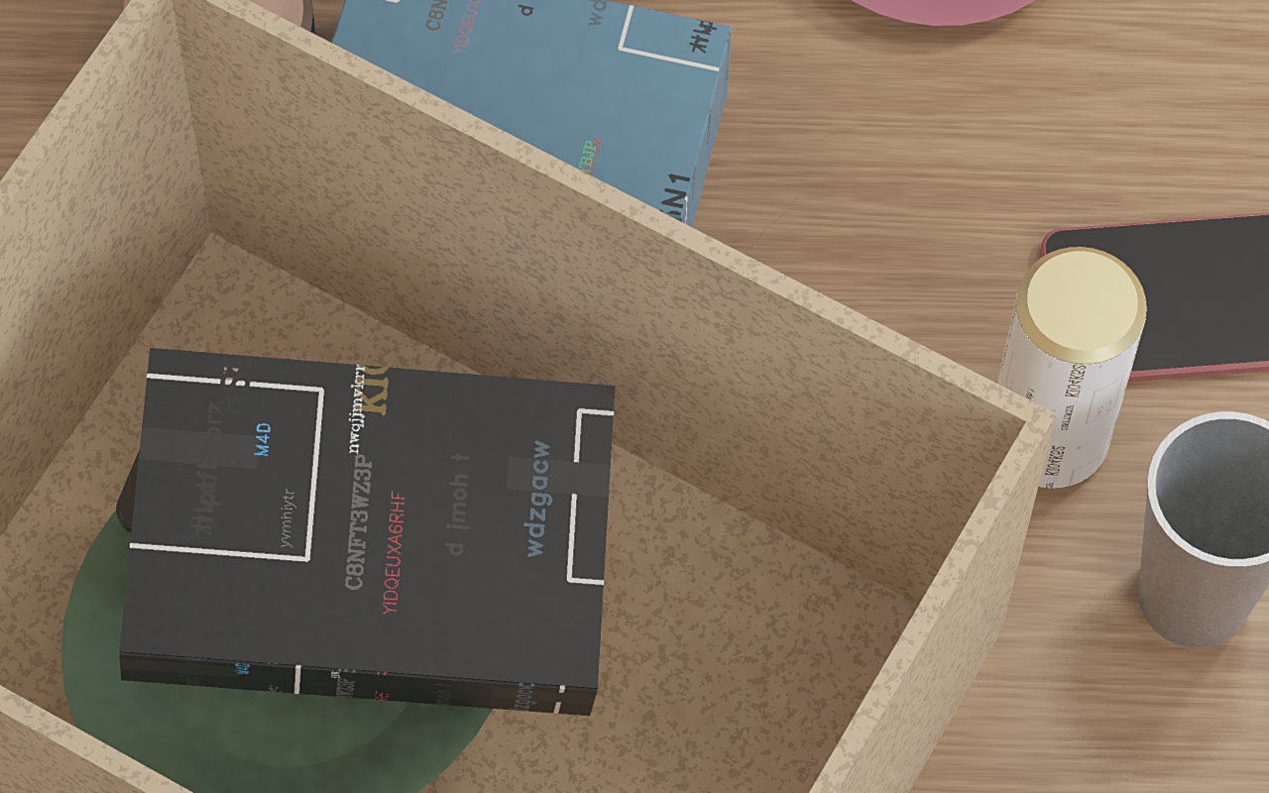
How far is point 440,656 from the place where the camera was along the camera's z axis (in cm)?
162.1

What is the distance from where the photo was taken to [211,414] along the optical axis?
1.647 m

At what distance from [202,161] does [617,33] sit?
191 mm

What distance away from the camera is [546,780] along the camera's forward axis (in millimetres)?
1756

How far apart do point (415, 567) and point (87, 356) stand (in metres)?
0.232

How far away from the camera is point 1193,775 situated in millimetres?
1764

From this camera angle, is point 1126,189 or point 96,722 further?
point 1126,189

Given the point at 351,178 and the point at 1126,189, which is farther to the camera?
the point at 1126,189

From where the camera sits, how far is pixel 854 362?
1.626m

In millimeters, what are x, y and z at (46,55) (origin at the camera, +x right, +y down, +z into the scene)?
(-266, -155, 1902)

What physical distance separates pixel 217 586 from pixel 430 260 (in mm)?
203

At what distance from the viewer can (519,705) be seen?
164.6cm

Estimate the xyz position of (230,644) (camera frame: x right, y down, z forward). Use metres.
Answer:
(-0.155, 0.095, 1.615)

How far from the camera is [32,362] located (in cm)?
173.1

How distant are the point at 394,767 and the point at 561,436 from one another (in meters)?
0.148

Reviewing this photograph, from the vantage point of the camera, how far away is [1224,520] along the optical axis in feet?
5.835
